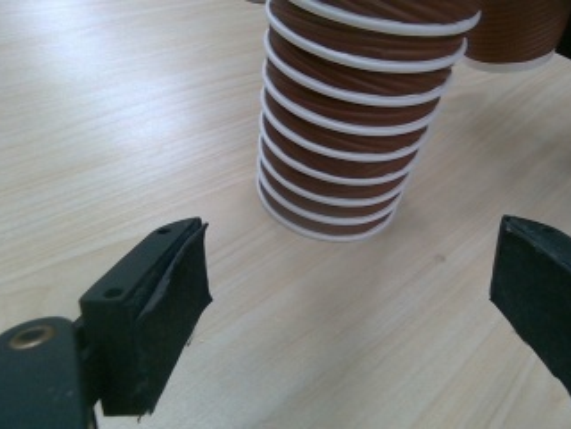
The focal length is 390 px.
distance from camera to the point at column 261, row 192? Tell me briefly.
About 229 mm from the camera.

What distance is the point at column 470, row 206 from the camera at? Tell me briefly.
The point at column 470, row 206 sits about 247 mm away.

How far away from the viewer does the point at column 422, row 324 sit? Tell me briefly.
Maybe 186 mm.

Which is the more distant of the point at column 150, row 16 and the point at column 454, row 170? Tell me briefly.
The farther one is the point at column 150, row 16.

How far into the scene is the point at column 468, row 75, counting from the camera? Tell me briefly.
The depth is 377 mm.

